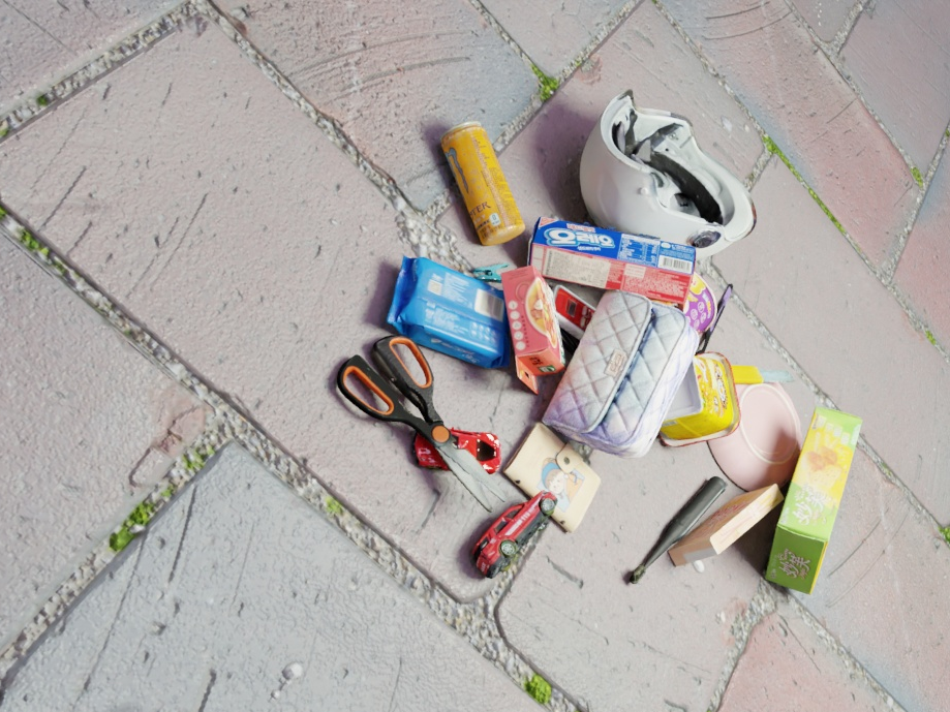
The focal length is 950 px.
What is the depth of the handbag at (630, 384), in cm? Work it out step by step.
Opposite edges: (660, 303), (591, 447)
Actual span ≈ 19.3 cm
Apparent span = √((660 − 591)² + (447 − 303)²) = 160 px
Depth = focal length × actual span / apparent span = 950 × 19.3 / 160 = 114.6 cm
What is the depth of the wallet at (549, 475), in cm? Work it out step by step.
Opposite edges: (521, 444), (589, 507)
Actual span ≈ 11.0 cm
Apparent span = √((589 − 521)² + (507 − 444)²) = 93 px
Depth = focal length × actual span / apparent span = 950 × 11.0 / 93 = 112.4 cm
